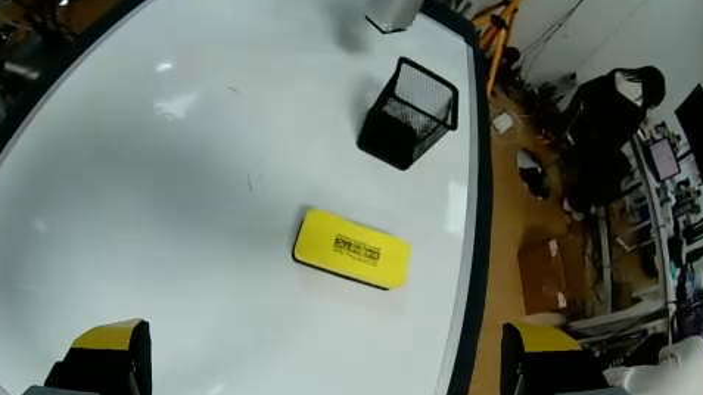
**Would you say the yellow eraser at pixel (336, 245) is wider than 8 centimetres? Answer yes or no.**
No

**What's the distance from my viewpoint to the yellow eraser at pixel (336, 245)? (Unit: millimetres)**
281

